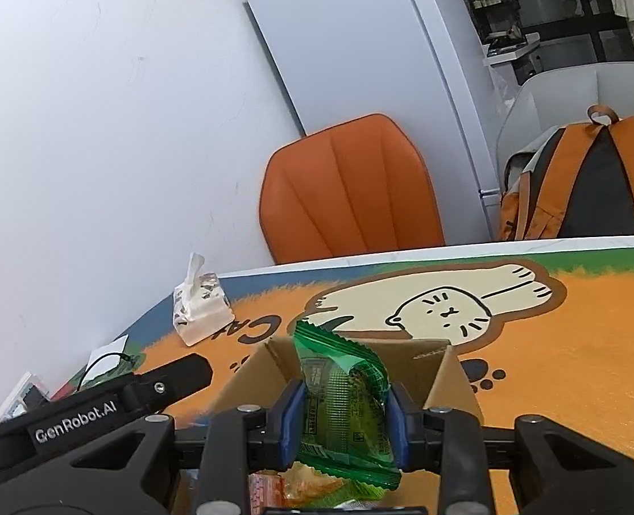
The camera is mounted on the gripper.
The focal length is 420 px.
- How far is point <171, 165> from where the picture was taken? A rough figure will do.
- ~98cm
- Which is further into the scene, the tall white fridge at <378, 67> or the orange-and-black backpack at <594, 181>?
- The tall white fridge
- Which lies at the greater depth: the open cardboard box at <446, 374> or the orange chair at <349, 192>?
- The orange chair
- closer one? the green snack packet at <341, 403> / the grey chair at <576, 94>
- The green snack packet
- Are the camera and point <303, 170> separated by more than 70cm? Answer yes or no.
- Yes
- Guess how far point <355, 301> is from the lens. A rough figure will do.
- ~54cm
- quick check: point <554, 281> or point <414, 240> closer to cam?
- Point <554, 281>
